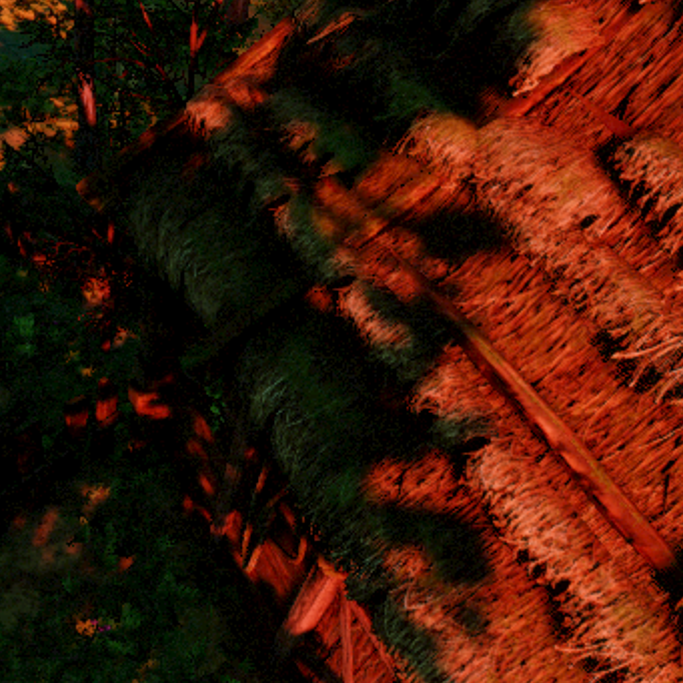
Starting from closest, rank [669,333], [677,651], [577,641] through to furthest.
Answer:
[677,651] → [577,641] → [669,333]

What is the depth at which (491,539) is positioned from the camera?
3.47 m

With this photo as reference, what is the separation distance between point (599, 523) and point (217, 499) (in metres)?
4.55

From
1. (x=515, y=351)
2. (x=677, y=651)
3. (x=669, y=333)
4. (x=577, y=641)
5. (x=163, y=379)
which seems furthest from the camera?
(x=163, y=379)

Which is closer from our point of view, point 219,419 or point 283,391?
point 283,391

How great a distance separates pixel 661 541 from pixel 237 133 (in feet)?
13.4

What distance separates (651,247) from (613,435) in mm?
1142

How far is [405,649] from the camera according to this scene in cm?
355

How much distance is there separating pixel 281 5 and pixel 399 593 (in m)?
24.5

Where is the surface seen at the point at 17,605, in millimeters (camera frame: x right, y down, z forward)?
(-3243, 2661, 6118)

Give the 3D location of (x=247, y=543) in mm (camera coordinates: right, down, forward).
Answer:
(-919, 2005, 6055)

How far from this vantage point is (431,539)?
3.57 m

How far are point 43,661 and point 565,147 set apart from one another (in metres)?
6.24

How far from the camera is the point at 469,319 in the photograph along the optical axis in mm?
4039

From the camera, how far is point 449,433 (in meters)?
3.63

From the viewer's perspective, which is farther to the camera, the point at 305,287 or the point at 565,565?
the point at 305,287

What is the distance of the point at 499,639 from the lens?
10.5 feet

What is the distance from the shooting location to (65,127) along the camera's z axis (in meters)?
12.8

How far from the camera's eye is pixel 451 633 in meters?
3.30

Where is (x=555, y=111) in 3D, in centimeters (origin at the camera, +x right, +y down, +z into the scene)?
(140, -145, 445)

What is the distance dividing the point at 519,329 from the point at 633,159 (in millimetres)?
1144

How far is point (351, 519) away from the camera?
3.68m
